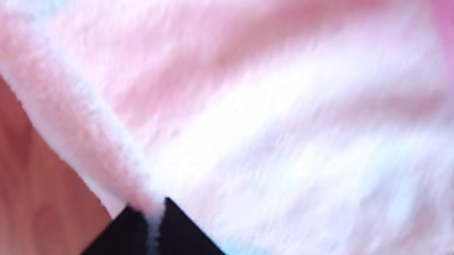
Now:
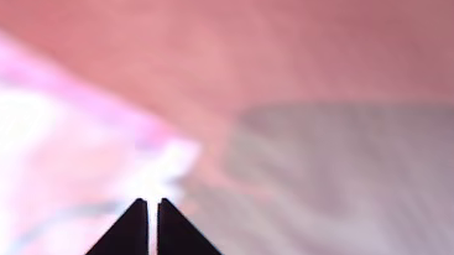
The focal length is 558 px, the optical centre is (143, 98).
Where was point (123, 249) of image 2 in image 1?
on the gripper
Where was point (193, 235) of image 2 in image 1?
on the gripper
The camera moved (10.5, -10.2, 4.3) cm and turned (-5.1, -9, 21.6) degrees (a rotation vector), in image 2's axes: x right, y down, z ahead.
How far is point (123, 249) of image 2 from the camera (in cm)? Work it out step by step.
In image 1: it moves with the camera, so can't triangulate
Depth ~ 10.3 cm
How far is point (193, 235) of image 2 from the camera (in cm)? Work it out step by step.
In image 1: it moves with the camera, so can't triangulate
Depth ~ 10.8 cm
